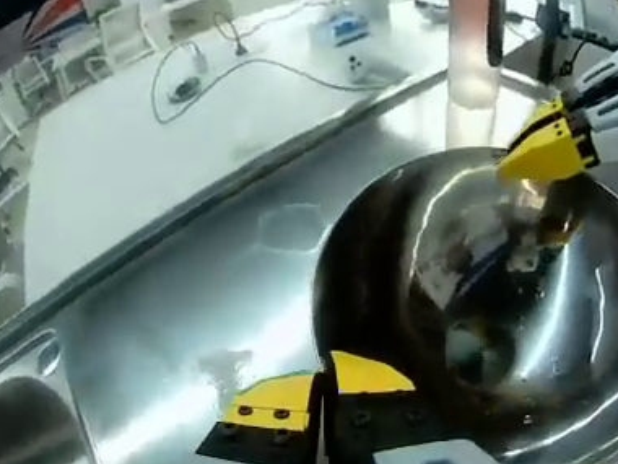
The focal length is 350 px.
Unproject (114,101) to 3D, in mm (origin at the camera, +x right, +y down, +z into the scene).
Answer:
(-557, -367, 822)

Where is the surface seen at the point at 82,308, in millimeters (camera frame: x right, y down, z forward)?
(-221, 77, 278)

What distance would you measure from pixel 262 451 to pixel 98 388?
236 millimetres

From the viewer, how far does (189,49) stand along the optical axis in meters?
1.041

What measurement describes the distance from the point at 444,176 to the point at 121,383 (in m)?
0.271

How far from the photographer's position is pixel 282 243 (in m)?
0.295

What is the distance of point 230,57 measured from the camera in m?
0.852

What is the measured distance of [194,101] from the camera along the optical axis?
671 millimetres

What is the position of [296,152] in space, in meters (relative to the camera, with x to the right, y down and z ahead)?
(-0.014, -0.089, 0.379)

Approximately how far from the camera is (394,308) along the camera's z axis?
0.480ft

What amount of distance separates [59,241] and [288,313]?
1.337 feet

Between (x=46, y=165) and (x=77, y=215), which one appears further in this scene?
(x=46, y=165)

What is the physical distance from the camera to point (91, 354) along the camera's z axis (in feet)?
0.798

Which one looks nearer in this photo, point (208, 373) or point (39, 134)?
point (208, 373)

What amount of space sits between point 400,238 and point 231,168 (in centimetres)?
35.3

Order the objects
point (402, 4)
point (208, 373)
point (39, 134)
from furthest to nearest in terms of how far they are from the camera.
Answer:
point (402, 4) > point (39, 134) > point (208, 373)

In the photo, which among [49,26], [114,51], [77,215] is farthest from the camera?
[49,26]

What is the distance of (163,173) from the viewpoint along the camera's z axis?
49.3cm

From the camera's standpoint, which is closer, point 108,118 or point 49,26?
point 108,118

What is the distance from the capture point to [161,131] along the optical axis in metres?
0.603

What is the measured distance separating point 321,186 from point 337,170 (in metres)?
0.029

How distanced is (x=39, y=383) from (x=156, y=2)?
568.5 centimetres

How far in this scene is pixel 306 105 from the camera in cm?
56.2
